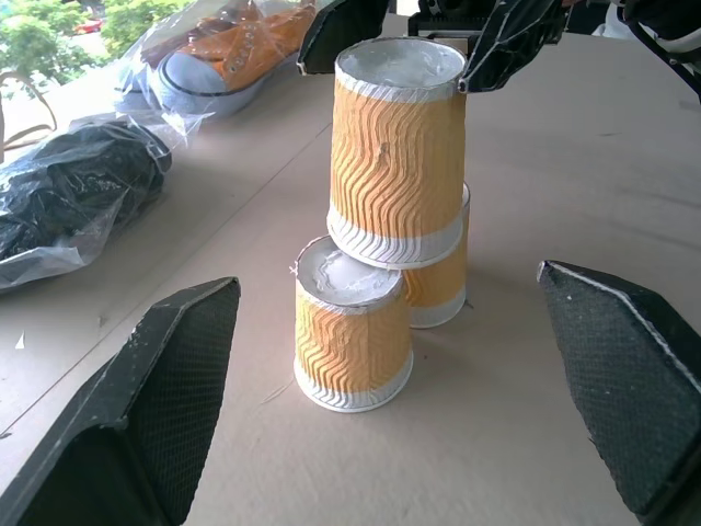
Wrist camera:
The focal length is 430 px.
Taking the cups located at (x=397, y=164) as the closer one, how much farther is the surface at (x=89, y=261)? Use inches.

4.5 inches

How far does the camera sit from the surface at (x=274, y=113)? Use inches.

19.9 inches

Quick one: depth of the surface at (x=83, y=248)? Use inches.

11.6 inches

